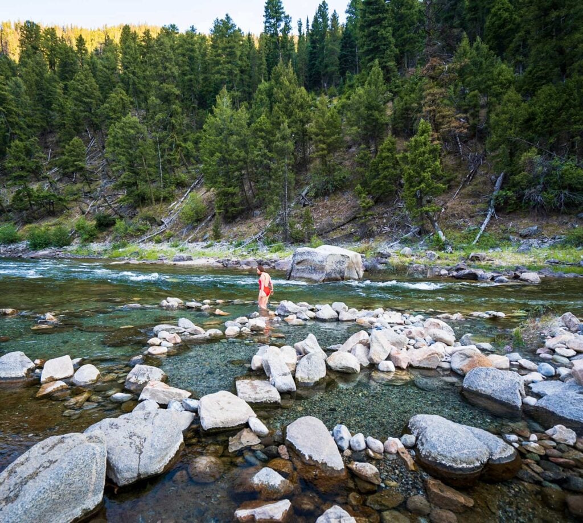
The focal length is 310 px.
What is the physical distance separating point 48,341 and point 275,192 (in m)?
25.7

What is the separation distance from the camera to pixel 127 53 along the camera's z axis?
197 ft

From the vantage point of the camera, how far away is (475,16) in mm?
42375

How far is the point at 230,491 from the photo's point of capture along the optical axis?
9.21ft

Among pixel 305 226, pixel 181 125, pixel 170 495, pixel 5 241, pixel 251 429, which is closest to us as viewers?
pixel 170 495

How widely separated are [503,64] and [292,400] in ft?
119

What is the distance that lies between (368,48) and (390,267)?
40180mm

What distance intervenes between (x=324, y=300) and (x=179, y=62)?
63.8 meters

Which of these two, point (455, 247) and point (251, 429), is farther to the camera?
point (455, 247)

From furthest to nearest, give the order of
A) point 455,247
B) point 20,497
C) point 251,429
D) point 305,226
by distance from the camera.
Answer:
point 305,226 > point 455,247 > point 251,429 > point 20,497

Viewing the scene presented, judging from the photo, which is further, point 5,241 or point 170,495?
point 5,241

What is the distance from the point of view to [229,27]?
58.8m

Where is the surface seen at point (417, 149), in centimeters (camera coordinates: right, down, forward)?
(894, -799, 2192)

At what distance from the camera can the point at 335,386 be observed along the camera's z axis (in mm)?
4914

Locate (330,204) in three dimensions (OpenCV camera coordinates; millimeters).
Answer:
(4214, -6213, 33250)

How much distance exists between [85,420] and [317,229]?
2708 centimetres

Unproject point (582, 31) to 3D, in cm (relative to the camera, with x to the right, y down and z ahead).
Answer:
(2002, -1585, 2116)

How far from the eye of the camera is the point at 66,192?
4800cm

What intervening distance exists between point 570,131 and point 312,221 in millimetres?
19563

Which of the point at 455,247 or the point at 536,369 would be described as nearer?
the point at 536,369

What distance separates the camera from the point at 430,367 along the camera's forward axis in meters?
5.54

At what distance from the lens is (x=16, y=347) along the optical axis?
20.6 feet

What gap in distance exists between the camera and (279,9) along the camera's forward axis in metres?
70.8
